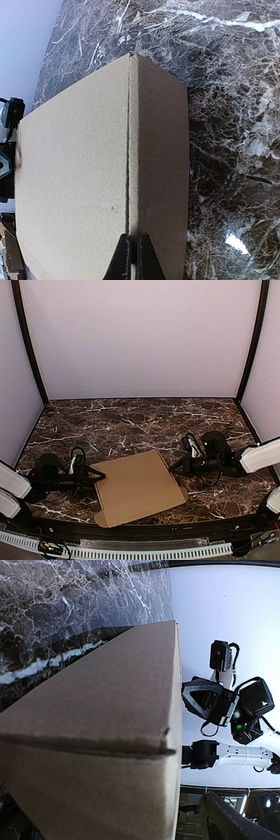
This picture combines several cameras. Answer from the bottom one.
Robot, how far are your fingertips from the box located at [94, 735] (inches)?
approximately 2.5in

